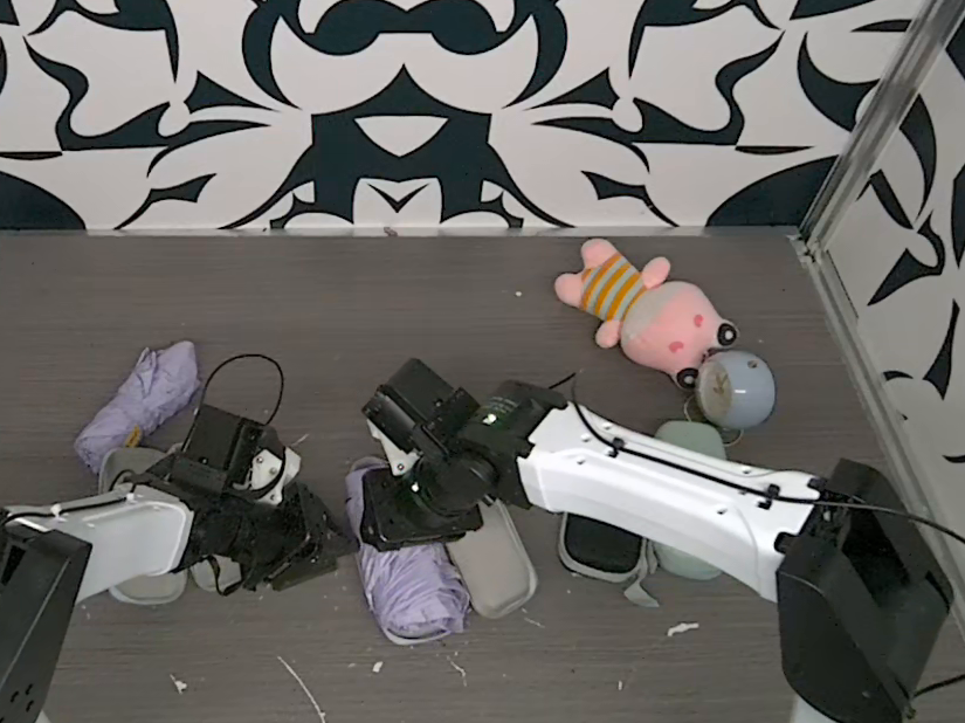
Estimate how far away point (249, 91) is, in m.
1.111
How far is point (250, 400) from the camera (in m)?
0.853
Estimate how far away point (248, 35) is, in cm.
104.2
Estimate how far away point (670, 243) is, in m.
1.255
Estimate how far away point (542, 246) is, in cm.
125.6
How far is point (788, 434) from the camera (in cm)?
102.8
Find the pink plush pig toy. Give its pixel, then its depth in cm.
(666, 325), 104.9 cm
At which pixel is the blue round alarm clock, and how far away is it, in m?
(736, 391), 0.974 m
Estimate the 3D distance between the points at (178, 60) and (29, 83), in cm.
18.7
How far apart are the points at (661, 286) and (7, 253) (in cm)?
86.7
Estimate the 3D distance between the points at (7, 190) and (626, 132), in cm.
83.3
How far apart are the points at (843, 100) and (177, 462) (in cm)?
93.4
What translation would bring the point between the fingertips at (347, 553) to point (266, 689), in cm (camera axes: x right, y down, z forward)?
-7.8, 11.7, -5.0
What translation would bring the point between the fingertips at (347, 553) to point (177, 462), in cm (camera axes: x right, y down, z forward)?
-14.6, -11.4, -13.6
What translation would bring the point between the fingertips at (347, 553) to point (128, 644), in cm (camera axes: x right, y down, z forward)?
-21.9, 8.5, -1.8
